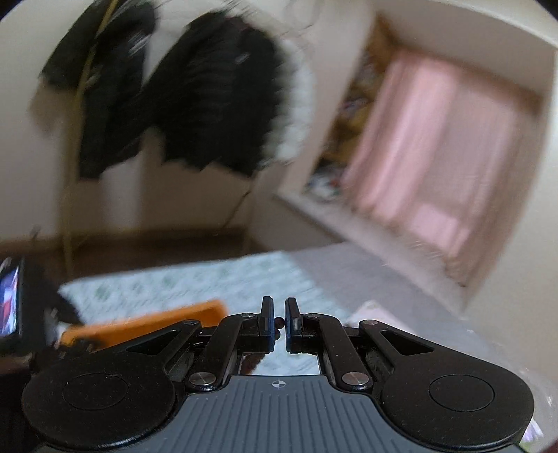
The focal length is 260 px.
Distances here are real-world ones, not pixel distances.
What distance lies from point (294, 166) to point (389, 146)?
89.4 centimetres

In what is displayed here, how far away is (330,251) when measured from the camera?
3.892 ft

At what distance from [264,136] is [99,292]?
0.90 m

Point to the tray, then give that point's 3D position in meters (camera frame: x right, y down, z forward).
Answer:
[157,321], at (-0.173, 0.116, 0.333)

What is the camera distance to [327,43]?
1.48 metres

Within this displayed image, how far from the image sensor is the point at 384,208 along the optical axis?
205.4 cm

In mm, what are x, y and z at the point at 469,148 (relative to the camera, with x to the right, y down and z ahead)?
(1517, -732, 1562)

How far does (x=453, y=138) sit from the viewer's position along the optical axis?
1643 mm

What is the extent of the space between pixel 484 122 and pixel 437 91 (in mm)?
502

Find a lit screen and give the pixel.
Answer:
[10, 307]

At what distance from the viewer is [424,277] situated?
4.613 ft

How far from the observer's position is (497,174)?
4.671 feet

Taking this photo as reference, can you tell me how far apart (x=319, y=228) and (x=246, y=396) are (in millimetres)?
1634

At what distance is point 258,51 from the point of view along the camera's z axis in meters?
0.87

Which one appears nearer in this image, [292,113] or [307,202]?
[292,113]

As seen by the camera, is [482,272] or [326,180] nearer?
[482,272]

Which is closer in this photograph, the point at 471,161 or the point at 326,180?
the point at 471,161

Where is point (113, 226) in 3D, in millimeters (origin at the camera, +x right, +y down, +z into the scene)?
(-982, -82, 1336)

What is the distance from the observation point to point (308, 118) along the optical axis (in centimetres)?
114.3
